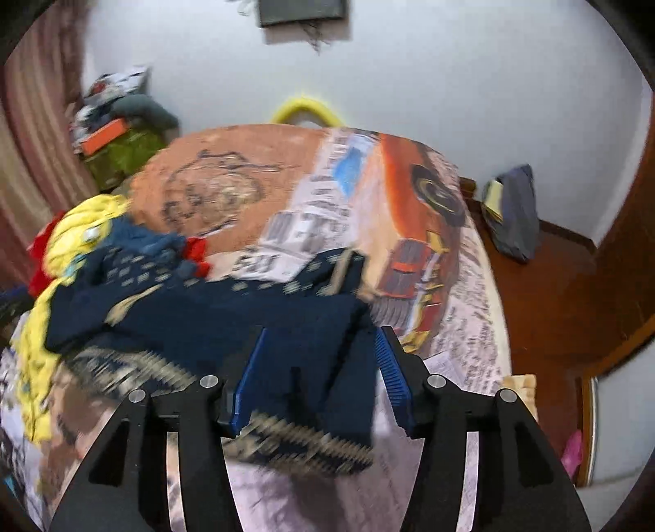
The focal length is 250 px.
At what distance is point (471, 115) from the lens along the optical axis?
879mm

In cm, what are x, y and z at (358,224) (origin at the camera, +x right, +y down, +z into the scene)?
(6.3, -7.5, 39.5)

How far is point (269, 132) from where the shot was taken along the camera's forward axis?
55.0cm

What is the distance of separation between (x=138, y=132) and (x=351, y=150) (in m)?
1.449

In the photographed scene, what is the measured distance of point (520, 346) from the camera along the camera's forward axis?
2.414 ft

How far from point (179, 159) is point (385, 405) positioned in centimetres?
60.4

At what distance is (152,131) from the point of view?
1.197 m

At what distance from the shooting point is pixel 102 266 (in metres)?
0.255

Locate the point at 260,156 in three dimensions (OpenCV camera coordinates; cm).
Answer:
(-13.2, -25.8, 52.0)

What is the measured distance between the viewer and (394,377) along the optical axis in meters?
0.086

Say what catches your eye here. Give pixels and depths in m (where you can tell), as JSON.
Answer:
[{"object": "wooden floor", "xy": [540, 294]}, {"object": "dark bag", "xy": [512, 213], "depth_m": 0.943}, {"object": "printed truck sheet", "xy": [409, 228], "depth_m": 0.410}]

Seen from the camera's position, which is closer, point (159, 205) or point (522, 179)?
point (159, 205)

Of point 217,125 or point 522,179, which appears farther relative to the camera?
point 217,125

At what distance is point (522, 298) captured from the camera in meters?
0.872

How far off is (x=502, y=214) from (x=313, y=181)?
1055 mm

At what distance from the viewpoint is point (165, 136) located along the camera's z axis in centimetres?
133.2

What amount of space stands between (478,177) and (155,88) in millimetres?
2039

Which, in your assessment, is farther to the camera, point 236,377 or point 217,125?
point 217,125
